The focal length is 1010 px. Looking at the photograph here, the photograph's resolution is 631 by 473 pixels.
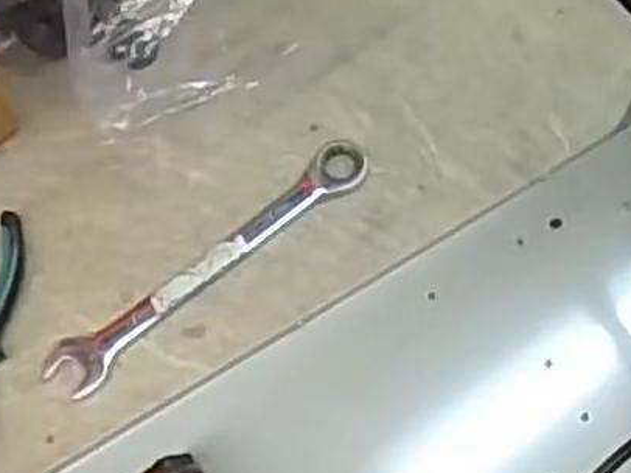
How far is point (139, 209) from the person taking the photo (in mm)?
618

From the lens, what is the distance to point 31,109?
643 millimetres

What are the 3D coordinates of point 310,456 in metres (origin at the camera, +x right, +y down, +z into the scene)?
(-0.003, 0.121, 0.557)

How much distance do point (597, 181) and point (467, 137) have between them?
0.085 meters

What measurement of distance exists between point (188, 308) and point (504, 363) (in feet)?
0.605

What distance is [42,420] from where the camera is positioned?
58.1 cm

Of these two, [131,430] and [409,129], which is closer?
[131,430]

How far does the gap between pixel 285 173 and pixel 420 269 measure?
0.107 m

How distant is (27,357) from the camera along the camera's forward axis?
59.4 centimetres

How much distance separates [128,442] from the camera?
550mm

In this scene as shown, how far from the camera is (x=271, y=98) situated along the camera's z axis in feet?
2.067

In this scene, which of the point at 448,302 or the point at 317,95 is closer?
the point at 448,302

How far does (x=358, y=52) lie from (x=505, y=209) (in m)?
0.141

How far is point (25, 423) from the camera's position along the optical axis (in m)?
0.581

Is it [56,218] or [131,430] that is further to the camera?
[56,218]

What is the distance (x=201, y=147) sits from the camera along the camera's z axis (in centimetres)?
62.6

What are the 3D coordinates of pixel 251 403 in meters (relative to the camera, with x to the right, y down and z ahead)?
(-0.035, 0.092, 0.558)

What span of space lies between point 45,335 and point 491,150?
28.6cm

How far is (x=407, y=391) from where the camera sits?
0.562 m

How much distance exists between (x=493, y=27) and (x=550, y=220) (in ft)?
0.463

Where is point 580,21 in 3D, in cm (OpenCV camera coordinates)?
(16.9, -13.8, 63.4)
